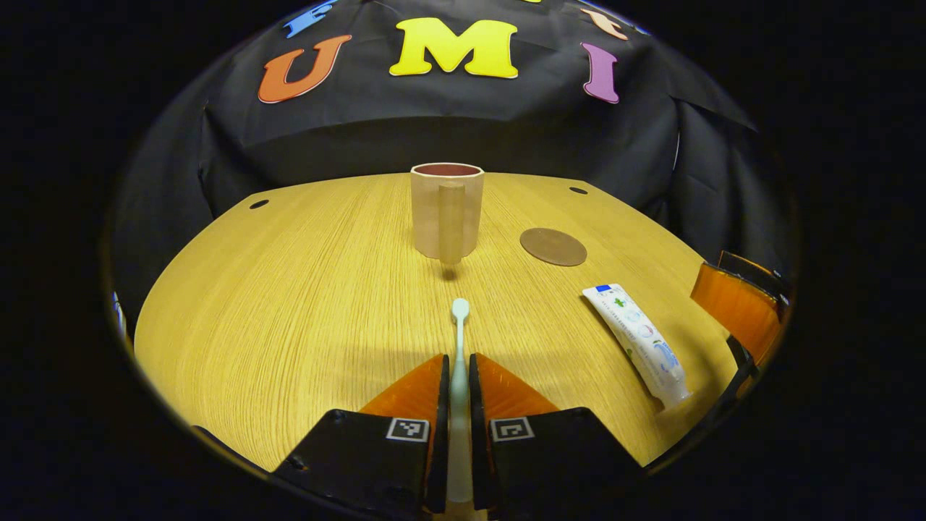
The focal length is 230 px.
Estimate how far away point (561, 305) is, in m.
0.203
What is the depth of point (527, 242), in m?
0.293
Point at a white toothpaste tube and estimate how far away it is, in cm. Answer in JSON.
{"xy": [622, 320], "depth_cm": 16.5}
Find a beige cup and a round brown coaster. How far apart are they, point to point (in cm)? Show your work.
Beige cup: pixel (445, 181), depth ≈ 19.3 cm
Round brown coaster: pixel (551, 244), depth ≈ 29.3 cm
Gap across the image ≈ 14.6 cm
Depth gap = 29.3 - 19.3 = 10.0 cm
Distance = sqrt(gap across the image^2 + depth gap^2) = sqrt(14.6^2 + 10.0^2) = 17.7 cm
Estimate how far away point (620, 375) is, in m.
0.136
